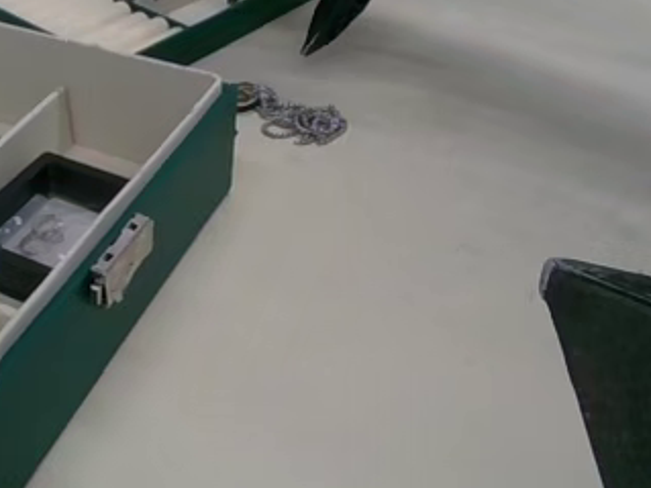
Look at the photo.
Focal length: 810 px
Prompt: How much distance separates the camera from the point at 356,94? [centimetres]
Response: That's 45.2 centimetres.

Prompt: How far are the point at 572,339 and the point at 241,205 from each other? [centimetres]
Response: I get 28.0 centimetres.

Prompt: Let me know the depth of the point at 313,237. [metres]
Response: About 0.361 metres from the camera.

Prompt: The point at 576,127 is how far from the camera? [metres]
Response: The depth is 0.449 metres.

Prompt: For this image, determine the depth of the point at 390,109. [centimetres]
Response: The point at 390,109 sits about 44.4 centimetres away.

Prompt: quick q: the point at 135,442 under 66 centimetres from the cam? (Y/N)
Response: Y

